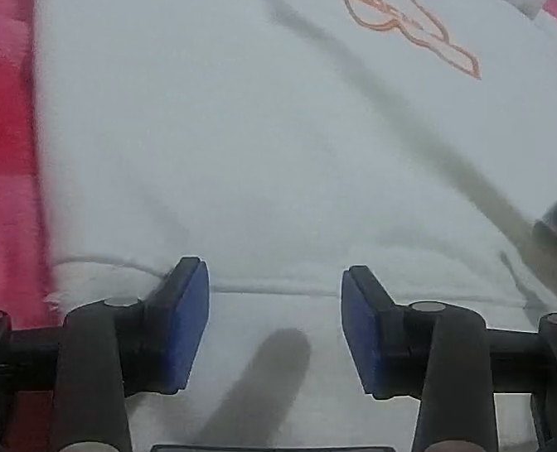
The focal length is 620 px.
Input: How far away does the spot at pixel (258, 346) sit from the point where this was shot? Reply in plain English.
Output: The spot at pixel (258, 346) sits 152mm from the camera.
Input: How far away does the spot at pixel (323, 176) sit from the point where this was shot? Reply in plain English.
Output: The spot at pixel (323, 176) sits 216mm from the camera.
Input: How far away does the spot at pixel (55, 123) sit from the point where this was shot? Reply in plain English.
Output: The spot at pixel (55, 123) sits 151mm from the camera.
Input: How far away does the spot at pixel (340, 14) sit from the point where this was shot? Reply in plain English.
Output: The spot at pixel (340, 14) sits 317mm from the camera.
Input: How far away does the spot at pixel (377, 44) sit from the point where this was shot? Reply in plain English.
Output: The spot at pixel (377, 44) sits 325mm from the camera.
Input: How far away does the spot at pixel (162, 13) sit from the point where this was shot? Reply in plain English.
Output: The spot at pixel (162, 13) sits 215mm from the camera.
